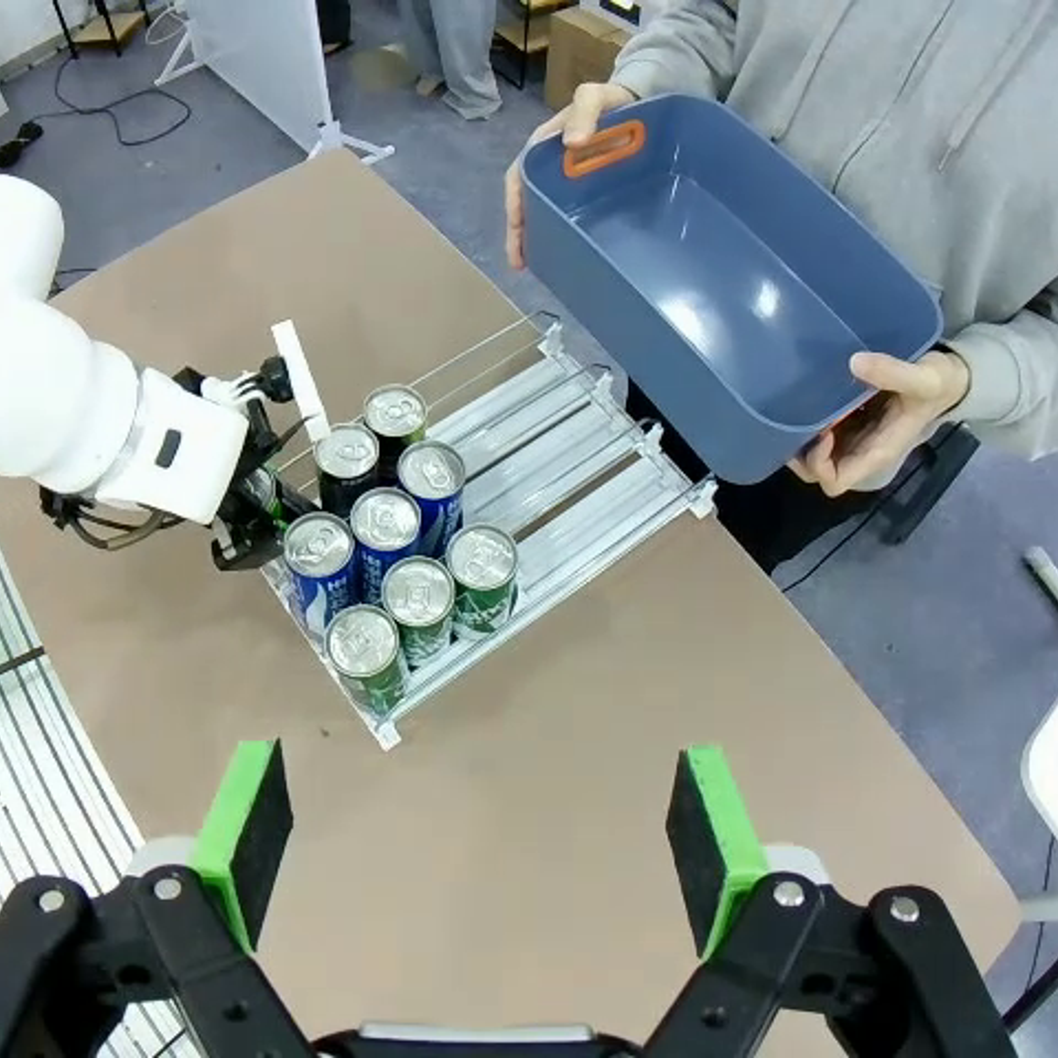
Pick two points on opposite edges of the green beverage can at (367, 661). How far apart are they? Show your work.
Real size ≈ 4.4 cm
Edges: (340, 675), (397, 646)
Size in the image = √((397 − 340)² + (675 − 646)²) = 64 px
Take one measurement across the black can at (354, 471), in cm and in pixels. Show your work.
Real size ≈ 4.4 cm
Edges: (318, 471), (375, 471)
Size in the image = 375 − 318 = 57 px
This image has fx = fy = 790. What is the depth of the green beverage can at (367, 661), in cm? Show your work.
Depth = focal length × real size / size in the image = 790 × 4.4 / 64 = 54.3 cm
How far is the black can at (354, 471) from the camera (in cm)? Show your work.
Depth = focal length × real size / size in the image = 790 × 4.4 / 57 = 61.0 cm
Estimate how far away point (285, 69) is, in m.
1.80
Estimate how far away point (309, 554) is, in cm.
55.3
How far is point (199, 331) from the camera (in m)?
0.82
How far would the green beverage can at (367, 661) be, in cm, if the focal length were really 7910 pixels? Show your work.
Depth = focal length × real size / size in the image = 7910 × 4.4 / 64 = 543.8 cm
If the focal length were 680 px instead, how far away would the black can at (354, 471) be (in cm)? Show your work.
Depth = focal length × real size / size in the image = 680 × 4.4 / 57 = 52.5 cm
